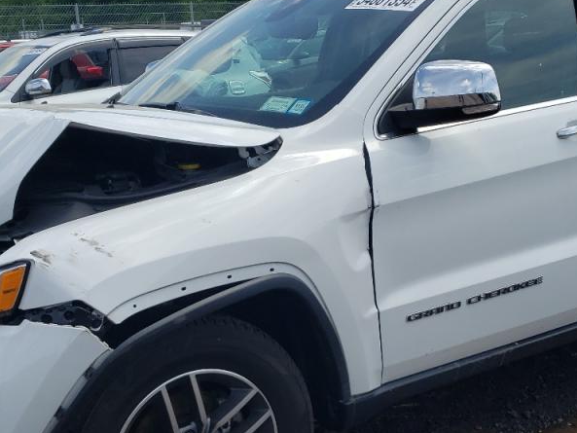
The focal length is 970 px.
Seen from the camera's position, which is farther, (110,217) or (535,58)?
(535,58)

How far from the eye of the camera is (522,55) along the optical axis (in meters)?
3.79

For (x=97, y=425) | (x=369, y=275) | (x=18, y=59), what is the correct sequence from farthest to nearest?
(x=18, y=59) → (x=369, y=275) → (x=97, y=425)

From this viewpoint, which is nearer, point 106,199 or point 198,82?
point 106,199

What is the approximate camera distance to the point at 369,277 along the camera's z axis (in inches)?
128

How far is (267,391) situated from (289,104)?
3.43 feet

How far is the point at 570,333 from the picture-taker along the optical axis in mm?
3910

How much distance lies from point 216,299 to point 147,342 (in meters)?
0.25

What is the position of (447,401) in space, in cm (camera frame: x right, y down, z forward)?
(75, 87, 453)

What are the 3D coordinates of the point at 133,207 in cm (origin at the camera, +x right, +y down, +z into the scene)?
(-47, -3, 296)

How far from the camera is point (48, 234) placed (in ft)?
9.33

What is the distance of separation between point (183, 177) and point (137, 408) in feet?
2.62

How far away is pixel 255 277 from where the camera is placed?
9.85 feet

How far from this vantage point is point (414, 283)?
3387 mm

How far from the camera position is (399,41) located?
3.49 m

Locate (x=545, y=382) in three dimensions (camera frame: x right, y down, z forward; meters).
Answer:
(1.26, 0.81, 4.70)

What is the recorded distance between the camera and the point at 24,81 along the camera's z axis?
9.66 m

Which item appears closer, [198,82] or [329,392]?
[329,392]

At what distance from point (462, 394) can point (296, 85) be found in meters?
1.86

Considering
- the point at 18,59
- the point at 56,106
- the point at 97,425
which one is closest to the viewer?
the point at 97,425

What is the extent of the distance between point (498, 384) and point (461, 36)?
1.88 meters

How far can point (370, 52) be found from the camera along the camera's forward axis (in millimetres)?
3519

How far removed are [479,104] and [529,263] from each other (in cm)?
76
